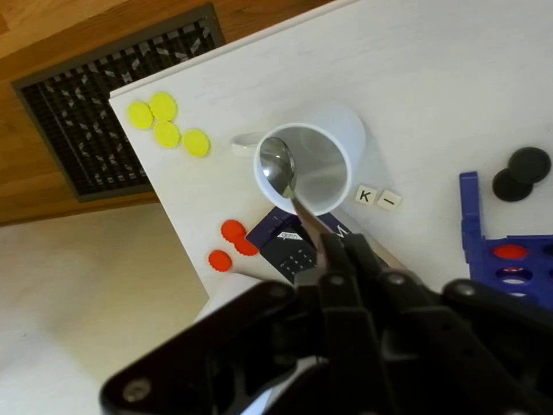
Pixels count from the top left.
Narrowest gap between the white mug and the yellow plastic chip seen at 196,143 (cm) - 3.0 cm
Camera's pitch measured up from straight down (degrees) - 36°
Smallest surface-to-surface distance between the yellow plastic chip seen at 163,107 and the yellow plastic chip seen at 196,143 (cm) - 2.1 cm
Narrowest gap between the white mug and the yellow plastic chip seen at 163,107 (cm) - 7.2 cm
